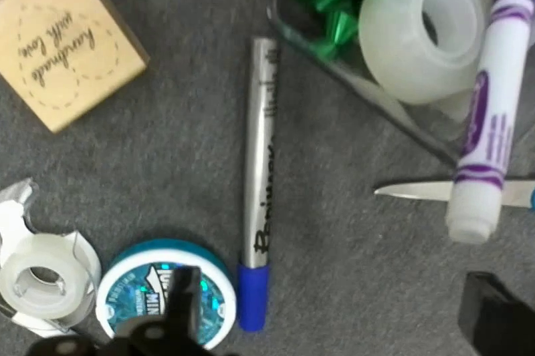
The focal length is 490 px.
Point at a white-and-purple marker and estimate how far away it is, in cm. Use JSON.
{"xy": [495, 112], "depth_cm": 15.5}
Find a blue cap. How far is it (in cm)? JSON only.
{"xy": [253, 299], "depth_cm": 28.6}
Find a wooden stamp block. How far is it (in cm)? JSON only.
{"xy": [51, 55], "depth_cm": 20.0}
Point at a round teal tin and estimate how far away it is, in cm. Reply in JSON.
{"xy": [126, 294], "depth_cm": 27.1}
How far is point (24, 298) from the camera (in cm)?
26.5
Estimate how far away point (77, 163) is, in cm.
25.0
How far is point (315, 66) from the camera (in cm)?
23.1
